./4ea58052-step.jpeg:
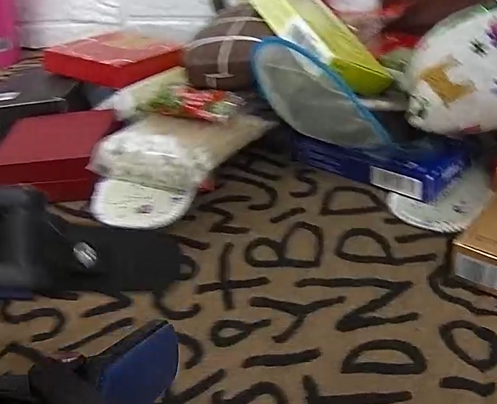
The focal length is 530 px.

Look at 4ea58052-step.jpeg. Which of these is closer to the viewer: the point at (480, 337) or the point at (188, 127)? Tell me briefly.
I'd say the point at (480, 337).
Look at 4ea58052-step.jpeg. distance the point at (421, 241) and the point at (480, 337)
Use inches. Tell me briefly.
I get 3.0 in.
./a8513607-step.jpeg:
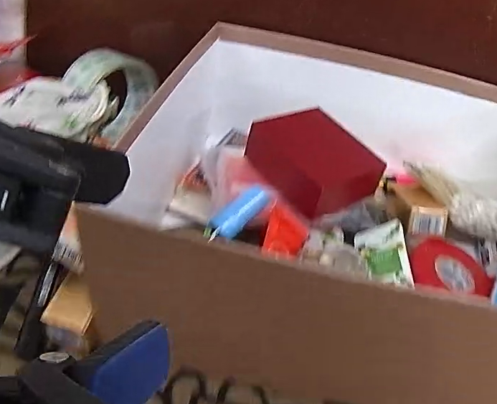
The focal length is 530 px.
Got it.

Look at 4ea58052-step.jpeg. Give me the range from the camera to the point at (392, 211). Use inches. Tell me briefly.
Depth: 12.0 in.
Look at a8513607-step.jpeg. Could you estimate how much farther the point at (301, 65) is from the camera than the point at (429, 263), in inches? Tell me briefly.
3.4 in farther.
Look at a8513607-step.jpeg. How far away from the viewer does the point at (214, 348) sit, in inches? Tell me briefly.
About 11.9 in from the camera.
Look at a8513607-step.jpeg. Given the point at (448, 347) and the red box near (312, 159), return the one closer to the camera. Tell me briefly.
The point at (448, 347) is the nearer one.
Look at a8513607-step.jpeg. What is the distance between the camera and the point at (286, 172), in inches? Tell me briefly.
Close to 14.8 in.
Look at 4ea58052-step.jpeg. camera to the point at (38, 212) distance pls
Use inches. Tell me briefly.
About 5.1 in from the camera.
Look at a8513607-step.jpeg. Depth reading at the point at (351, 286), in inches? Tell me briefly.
I'd estimate 9.5 in.
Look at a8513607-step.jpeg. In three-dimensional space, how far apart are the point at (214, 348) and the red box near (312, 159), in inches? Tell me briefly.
That's roughly 5.9 in.
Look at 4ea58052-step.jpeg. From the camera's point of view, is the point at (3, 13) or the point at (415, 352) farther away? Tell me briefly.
The point at (3, 13) is further.
